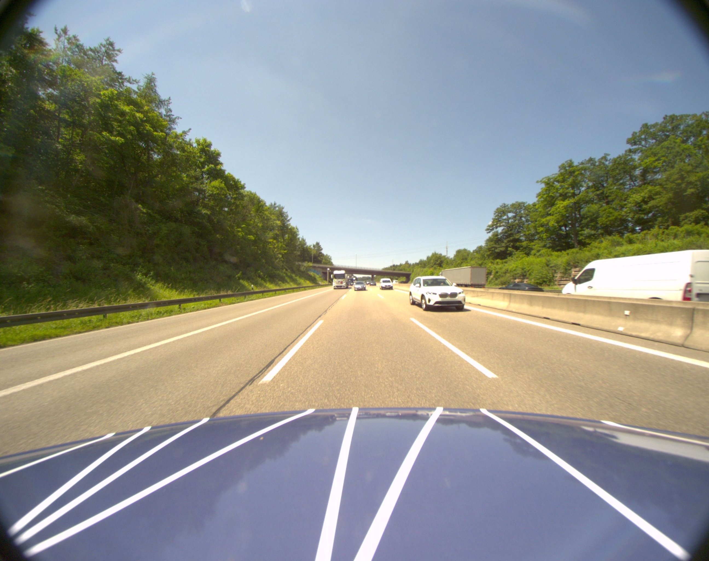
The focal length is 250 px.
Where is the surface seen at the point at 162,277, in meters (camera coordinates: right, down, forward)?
(-14.26, -0.41, 18.34)

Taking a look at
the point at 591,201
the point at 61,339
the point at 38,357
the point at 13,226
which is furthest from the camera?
the point at 591,201

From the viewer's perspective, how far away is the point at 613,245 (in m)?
31.0

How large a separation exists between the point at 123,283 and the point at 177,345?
1277 centimetres

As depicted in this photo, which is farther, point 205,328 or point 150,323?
point 150,323

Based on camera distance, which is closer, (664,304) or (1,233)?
(664,304)

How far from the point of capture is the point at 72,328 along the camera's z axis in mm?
8562

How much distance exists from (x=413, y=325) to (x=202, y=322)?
886 centimetres

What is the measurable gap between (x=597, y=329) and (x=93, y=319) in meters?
16.5

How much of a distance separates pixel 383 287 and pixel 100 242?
32.2 meters

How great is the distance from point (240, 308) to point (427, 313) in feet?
39.1

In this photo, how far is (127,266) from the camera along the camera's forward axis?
679 inches

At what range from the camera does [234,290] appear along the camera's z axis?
25.6 meters

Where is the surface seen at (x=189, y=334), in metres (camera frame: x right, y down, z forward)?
(-5.51, 1.69, 8.26)

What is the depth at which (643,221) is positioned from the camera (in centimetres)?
4043

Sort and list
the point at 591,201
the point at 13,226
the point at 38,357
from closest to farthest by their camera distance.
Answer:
the point at 38,357 → the point at 13,226 → the point at 591,201

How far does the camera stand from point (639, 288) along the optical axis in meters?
9.58

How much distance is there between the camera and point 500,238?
76353 millimetres

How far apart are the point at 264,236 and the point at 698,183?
2733 inches

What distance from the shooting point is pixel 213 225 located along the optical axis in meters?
31.7

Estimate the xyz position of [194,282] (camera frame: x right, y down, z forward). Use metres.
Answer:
(-13.98, -0.11, 21.50)

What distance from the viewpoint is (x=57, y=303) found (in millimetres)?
10538

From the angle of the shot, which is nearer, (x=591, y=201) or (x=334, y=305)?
(x=334, y=305)
